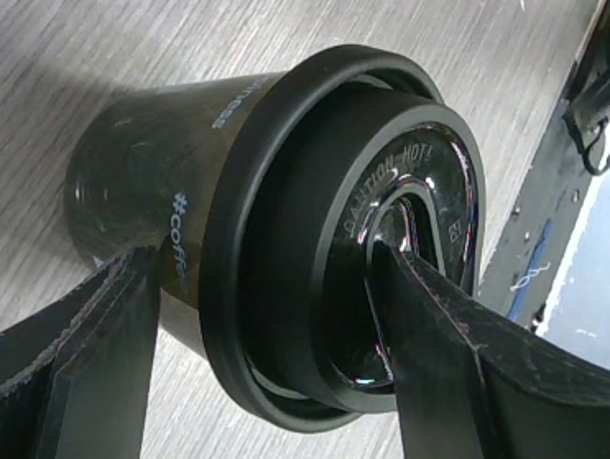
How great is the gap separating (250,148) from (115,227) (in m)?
0.06

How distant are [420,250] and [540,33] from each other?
331 millimetres

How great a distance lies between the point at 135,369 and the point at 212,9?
0.14 m

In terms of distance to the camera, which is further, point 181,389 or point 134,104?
point 181,389

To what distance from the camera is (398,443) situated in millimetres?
384

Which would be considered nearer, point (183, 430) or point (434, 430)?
point (434, 430)

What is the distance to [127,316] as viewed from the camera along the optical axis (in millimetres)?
114

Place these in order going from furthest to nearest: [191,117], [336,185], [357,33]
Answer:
1. [357,33]
2. [191,117]
3. [336,185]

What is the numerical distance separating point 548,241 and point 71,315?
45.0cm

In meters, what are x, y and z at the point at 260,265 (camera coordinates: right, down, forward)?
(-0.009, 0.007, 0.123)

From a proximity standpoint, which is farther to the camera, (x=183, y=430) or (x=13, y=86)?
(x=183, y=430)

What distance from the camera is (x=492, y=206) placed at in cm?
42.0

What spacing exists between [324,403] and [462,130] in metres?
0.07

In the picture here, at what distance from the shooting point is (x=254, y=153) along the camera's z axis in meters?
0.12

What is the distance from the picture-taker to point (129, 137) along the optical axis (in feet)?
0.53

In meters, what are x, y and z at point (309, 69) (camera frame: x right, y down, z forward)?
(0.001, -0.032, 0.129)

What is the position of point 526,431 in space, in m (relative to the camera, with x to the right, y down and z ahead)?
(0.022, 0.020, 0.065)

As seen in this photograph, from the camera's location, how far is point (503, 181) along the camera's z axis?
0.43 m

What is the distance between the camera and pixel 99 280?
11.7cm

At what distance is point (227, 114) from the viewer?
137 millimetres

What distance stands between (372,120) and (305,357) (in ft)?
0.16

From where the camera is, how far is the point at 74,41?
187 millimetres

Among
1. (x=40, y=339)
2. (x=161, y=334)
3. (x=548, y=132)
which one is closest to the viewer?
(x=40, y=339)
